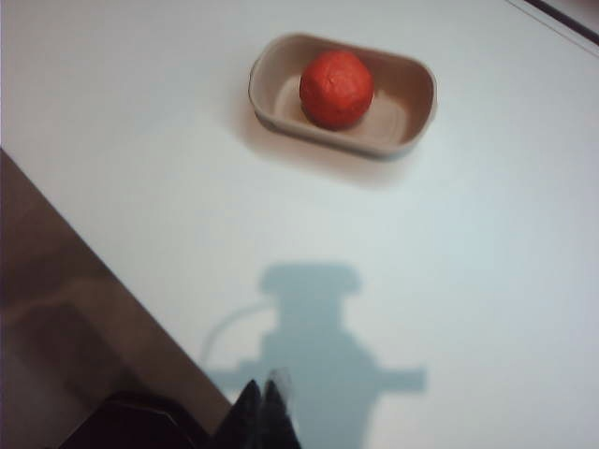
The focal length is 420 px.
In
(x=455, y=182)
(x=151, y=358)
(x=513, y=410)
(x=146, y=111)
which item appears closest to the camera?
(x=513, y=410)

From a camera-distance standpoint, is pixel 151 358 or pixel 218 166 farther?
pixel 151 358

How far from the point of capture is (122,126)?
1.590ft

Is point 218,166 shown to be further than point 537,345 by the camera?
Yes

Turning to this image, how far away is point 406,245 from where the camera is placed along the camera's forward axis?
42.5 centimetres

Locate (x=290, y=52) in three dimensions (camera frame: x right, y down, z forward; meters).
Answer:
(-0.015, -0.184, 0.461)

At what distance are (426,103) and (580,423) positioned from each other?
12.81 inches

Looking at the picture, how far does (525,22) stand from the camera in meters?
0.50

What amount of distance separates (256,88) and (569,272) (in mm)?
356

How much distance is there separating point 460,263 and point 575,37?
308 mm

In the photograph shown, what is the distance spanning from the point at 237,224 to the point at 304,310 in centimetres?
11.3

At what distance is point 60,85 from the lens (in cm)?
50.7

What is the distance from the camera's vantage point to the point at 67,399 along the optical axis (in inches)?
45.03

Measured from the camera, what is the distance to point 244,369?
396mm

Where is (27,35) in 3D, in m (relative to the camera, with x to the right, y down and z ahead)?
(-0.349, -0.237, 0.535)

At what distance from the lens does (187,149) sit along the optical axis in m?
0.47

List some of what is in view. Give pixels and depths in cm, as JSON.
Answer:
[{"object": "paper lunchbox", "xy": [412, 130], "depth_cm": 44.7}]

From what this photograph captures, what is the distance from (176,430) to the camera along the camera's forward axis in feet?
3.32
